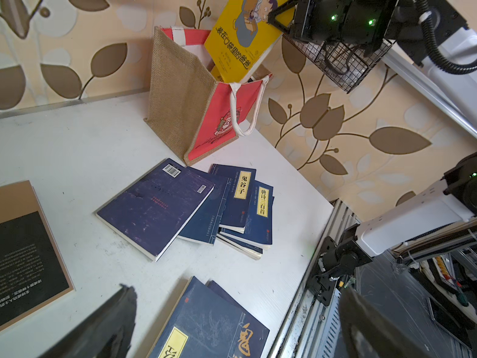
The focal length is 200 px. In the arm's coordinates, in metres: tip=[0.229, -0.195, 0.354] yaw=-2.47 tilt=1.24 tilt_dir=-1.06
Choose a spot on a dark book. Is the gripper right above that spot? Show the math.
Dark book: pixel (233, 221)
Spot straight below the gripper: (152, 352)
Gap right in the image ≈ 0.117 m
Gap up in the image ≈ 0.225 m
Image right, in the arm's axes = (cos(yaw), sin(yaw)) = (cos(-2.47), sin(-2.47)) = (-0.783, -0.622)
Image up, in the arm's axes = (-sin(yaw), cos(yaw)) = (0.622, -0.783)
Move = gap right * image right + gap up * image up = 0.117 * (-0.783, -0.622) + 0.225 * (0.622, -0.783) = (0.048, -0.249) m
Goal = tip + move = (0.229, -0.195) + (0.048, -0.249) = (0.277, -0.444) m
Length of the move = sqrt(0.048^2 + (-0.249)^2) = 0.254 m
Lined up (within 0.02 m)? 0.254 >= 0.02, so no
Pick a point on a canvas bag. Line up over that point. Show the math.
Canvas bag: pixel (199, 108)
Spot straight below the gripper: (152, 352)
Gap right in the image ≈ -0.023 m (as if seen from straight overhead; perspective puts the point's pixel right of the landing spot)
Gap up in the image ≈ 0.403 m
Image right, in the arm's axes = (cos(yaw), sin(yaw)) = (cos(-2.47), sin(-2.47)) = (-0.783, -0.622)
Image up, in the arm's axes = (-sin(yaw), cos(yaw)) = (0.622, -0.783)
Move = gap right * image right + gap up * image up = -0.023 * (-0.783, -0.622) + 0.403 * (0.622, -0.783) = (0.269, -0.301) m
Goal = tip + move = (0.229, -0.195) + (0.269, -0.301) = (0.498, -0.496) m
Length of the move = sqrt(0.269^2 + (-0.301)^2) = 0.404 m
Lined up before moving (within 0.02 m)? 0.404 >= 0.02, so no
